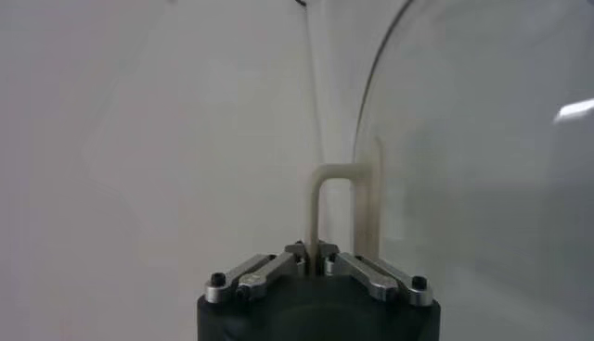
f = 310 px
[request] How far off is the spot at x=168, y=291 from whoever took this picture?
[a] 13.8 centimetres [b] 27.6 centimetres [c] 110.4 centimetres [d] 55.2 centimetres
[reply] d
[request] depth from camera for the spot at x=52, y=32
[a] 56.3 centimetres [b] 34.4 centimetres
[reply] a
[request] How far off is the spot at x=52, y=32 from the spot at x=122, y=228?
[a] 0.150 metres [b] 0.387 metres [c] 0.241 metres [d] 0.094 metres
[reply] b
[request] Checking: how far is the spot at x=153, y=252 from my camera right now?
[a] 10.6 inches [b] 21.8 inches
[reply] b
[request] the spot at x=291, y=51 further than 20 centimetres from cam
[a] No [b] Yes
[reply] b
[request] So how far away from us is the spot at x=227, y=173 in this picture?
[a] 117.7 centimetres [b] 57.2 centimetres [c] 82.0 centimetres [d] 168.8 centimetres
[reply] b
